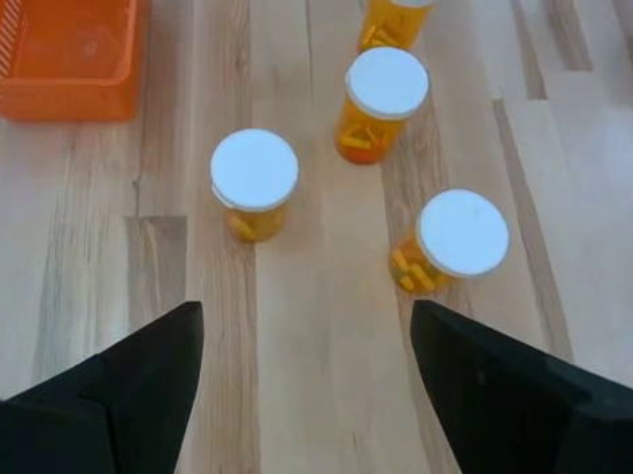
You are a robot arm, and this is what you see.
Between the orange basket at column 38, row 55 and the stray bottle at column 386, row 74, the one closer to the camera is the stray bottle.
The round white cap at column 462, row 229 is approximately 1.7 inches in width.
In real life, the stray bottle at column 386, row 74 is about 2.9 inches long.
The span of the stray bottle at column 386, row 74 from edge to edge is 1.5 inches.
